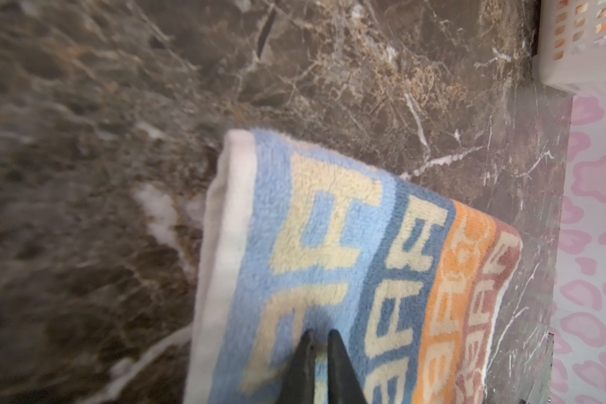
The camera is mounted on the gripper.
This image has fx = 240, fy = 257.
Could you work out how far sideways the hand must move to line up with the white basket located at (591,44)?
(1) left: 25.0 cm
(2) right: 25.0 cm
2
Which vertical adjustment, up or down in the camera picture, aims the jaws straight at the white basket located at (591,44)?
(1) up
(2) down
1
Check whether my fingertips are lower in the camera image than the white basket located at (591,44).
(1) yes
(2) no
1
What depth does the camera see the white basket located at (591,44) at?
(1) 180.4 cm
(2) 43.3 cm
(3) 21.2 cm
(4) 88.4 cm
3
